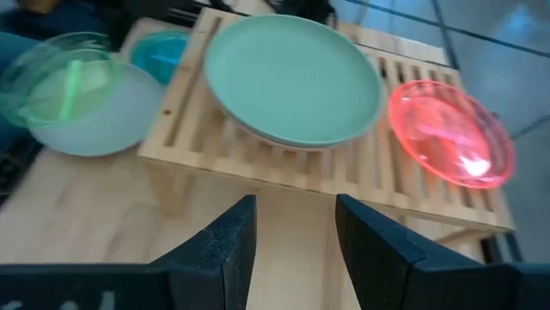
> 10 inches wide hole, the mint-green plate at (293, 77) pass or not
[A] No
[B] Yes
B
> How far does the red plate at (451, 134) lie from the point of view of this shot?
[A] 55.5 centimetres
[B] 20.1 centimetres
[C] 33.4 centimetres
C
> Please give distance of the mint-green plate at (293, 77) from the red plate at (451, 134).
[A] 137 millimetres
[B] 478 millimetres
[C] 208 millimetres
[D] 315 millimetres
C
